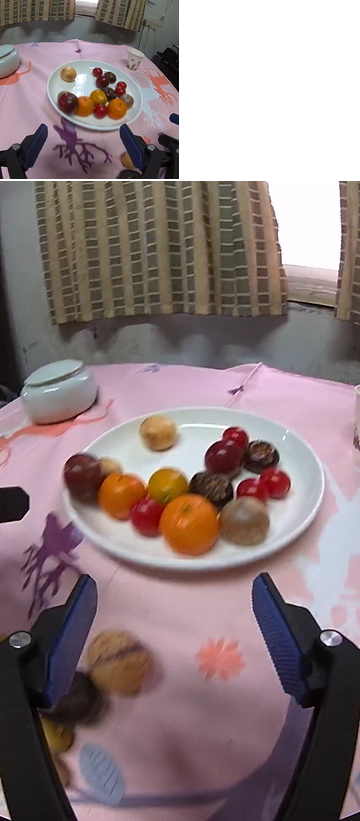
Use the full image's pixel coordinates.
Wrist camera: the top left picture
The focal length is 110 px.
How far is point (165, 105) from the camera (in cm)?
29.4
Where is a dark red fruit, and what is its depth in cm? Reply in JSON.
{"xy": [67, 102], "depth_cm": 19.4}
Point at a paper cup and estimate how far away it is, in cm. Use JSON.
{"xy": [135, 58], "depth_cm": 36.5}
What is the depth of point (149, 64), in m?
0.487
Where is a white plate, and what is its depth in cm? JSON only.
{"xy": [52, 81], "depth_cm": 27.3}
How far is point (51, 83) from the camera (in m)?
0.270
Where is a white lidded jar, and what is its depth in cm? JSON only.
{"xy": [2, 60], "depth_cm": 25.8}
